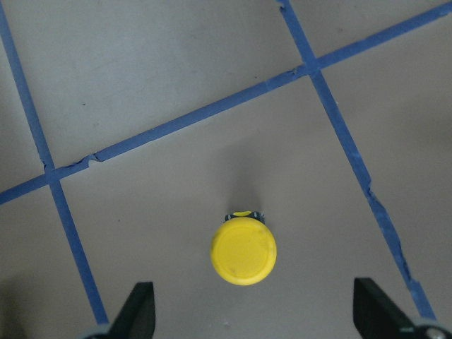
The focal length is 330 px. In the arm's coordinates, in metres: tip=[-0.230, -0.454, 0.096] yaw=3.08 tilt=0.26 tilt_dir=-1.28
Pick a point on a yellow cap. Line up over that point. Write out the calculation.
Yellow cap: pixel (244, 245)
Where the gripper would land: (253, 279)
Gap right in the picture ≈ -0.005 m
Gap up in the picture ≈ 0.020 m
Picture right, in the arm's axes = (cos(yaw), sin(yaw)) = (cos(3.08), sin(3.08)) = (-0.998, 0.062)
Picture up, in the arm's axes = (-sin(yaw), cos(yaw)) = (-0.062, -0.998)
Move = gap right × picture right + gap up × picture up = -0.005 × (-0.998, 0.062) + 0.020 × (-0.062, -0.998) = (0.004, -0.020) m
Goal = tip + move = (-0.230, -0.454) + (0.004, -0.020) = (-0.226, -0.474) m
Length of the move = √(0.004² + (-0.020)²) = 0.02040 m
Lined up to begin with (within 0.02 m)? 0.02040 ≥ 0.02, so no
